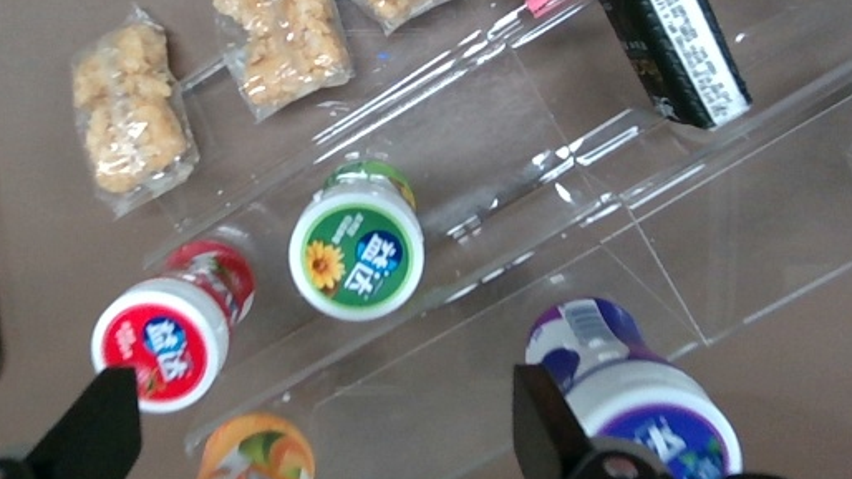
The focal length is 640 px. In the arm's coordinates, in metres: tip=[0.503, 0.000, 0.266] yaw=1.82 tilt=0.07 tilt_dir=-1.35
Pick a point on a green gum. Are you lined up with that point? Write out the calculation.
Green gum: at (358, 251)
Where the gripper would land: (368, 252)
Gap right in the image ~ -0.003 m
Gap up in the image ~ 0.001 m
Image right, in the arm's axes = (cos(yaw), sin(yaw)) = (cos(1.82), sin(1.82)) = (-0.247, 0.969)
Image up, in the arm's axes = (-sin(yaw), cos(yaw)) = (-0.969, -0.247)
Move = gap right * image right + gap up * image up = -0.003 * (-0.247, 0.969) + 0.001 * (-0.969, -0.247) = (0.000, -0.003) m
Goal = tip + move = (0.503, 0.000) + (0.000, -0.003) = (0.503, -0.003) m
Length of the move = sqrt(0.000**2 + (-0.003)**2) = 0.003 m
Lined up (within 0.02 m)? 0.003 < 0.02, so yes
